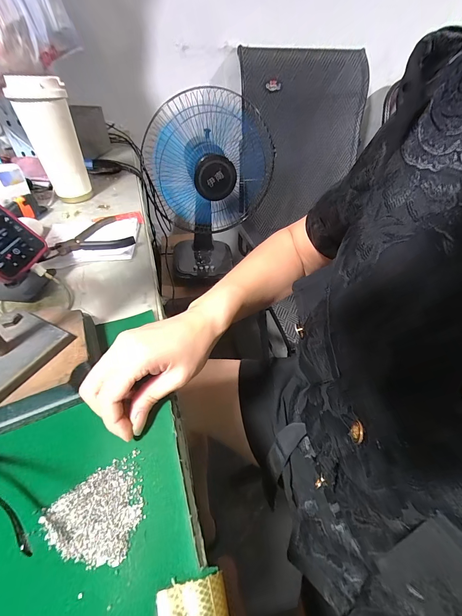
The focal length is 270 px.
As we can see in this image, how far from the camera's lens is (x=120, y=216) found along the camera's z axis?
51.0cm

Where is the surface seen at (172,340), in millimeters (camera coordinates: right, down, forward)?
(-50, 28, 235)

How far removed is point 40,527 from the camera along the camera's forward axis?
19.4 centimetres

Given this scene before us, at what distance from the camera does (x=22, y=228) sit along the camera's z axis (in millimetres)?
347

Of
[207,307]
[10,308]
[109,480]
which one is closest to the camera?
[109,480]

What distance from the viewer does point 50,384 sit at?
0.24m

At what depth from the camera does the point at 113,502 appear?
0.670ft

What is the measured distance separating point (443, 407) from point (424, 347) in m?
0.03

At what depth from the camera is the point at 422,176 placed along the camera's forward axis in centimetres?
18.2

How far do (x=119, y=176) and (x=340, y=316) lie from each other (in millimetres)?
637

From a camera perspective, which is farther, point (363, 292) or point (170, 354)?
point (170, 354)

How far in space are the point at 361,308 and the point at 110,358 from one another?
7.89 inches

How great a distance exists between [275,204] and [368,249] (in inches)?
38.44

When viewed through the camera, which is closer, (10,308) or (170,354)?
(170,354)

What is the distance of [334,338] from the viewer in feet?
0.68

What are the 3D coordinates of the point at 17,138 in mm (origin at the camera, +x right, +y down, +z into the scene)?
(-457, -362, 587)

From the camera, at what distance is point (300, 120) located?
3.267ft

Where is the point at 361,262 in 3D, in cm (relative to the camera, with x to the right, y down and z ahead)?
(9.9, -3.4, 20.7)

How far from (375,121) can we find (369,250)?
4.468 ft

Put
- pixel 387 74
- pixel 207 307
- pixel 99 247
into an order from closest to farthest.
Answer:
pixel 207 307 < pixel 99 247 < pixel 387 74

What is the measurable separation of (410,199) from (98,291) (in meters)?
0.36

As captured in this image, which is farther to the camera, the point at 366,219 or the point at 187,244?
the point at 187,244

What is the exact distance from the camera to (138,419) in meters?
0.23
